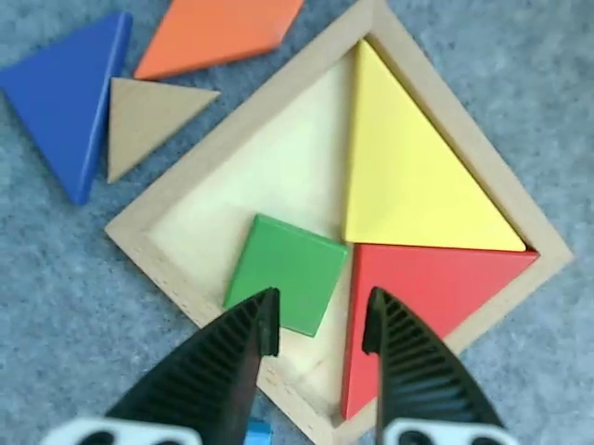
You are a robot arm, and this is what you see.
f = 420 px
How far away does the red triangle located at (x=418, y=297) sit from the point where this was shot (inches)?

The red triangle located at (x=418, y=297) sits about 6.0 in away.

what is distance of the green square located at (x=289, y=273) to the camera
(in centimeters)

14.5 cm or so.

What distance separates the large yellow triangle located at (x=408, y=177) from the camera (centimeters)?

14.6 cm or so.

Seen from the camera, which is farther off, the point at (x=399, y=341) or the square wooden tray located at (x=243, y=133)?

Probably the square wooden tray located at (x=243, y=133).

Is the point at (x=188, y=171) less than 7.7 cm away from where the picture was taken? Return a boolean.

false

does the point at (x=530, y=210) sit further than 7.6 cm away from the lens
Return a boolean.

true

